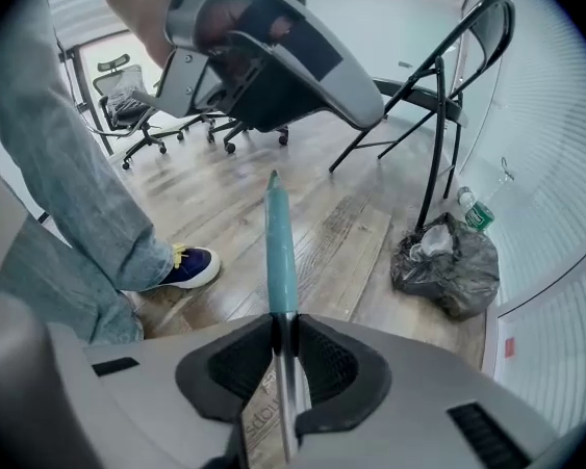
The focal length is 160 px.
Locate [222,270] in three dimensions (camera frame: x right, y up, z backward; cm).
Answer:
(-18.1, -9.3, -37.6)

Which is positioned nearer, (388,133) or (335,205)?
(335,205)

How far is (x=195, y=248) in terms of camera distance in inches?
14.52

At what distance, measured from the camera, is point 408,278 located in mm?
327

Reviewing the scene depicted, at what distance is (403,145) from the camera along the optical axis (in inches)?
47.17

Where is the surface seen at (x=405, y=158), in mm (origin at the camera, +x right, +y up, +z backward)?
(815, 552, -949)

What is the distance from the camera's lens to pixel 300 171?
0.728m

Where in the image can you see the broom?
(281, 248)

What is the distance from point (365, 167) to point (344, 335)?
89.5 centimetres

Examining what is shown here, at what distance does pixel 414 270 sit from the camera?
335 mm

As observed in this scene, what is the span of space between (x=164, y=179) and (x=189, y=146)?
62.3 centimetres

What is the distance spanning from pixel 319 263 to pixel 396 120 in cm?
329.7

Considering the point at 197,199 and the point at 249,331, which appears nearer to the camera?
the point at 249,331

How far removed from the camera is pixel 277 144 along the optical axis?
3.296 feet

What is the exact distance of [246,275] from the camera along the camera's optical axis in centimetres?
37.1

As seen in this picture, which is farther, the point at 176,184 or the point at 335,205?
the point at 176,184

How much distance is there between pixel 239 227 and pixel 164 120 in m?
2.235

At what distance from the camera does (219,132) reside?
134.2cm
